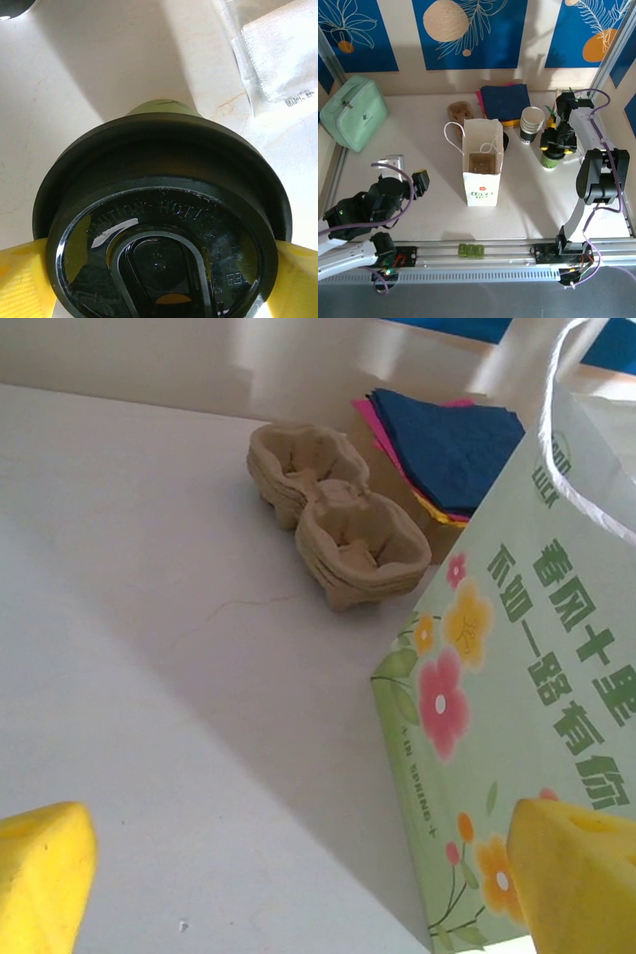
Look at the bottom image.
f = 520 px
axial distance tip to the brown cardboard cup carrier @ (338, 517) (centimeters): 40.0
lateral correction for the brown cardboard cup carrier @ (338, 517): right
